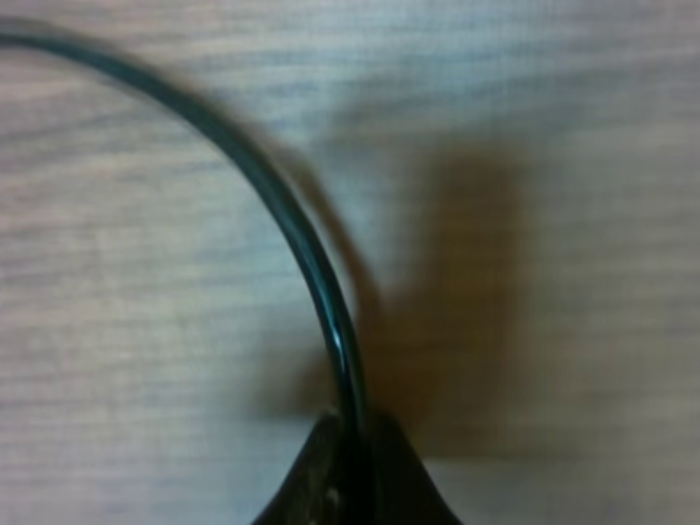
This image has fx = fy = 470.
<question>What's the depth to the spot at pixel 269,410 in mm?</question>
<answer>Maybe 103 mm.</answer>
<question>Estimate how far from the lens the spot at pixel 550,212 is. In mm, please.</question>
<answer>Looks like 89 mm.</answer>
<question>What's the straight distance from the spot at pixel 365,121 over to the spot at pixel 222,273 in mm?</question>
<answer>42 mm or so.</answer>
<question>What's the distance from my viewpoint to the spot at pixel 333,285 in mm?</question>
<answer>About 93 mm.</answer>
